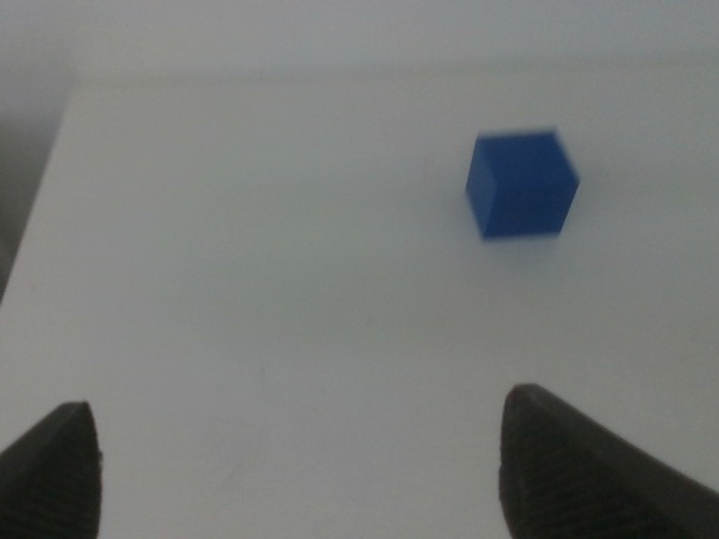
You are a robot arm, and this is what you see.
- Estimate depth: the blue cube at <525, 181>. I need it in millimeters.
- 410 millimeters
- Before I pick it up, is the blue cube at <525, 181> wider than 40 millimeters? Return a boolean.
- true
